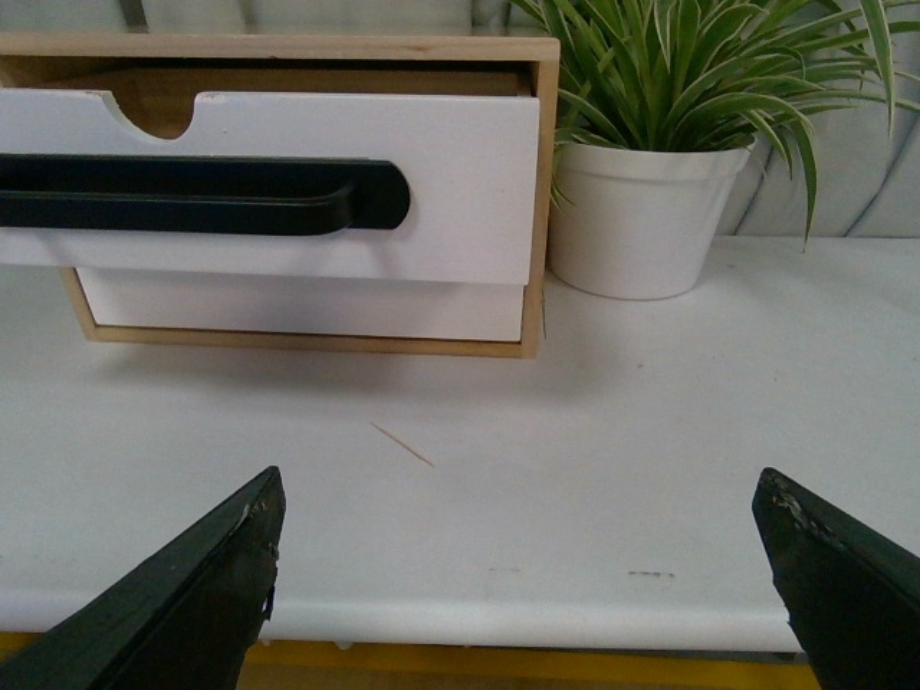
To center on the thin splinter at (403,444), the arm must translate left.
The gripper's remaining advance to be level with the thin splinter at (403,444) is 19.9 centimetres.
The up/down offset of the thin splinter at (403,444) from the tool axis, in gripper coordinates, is 15.5 centimetres down.
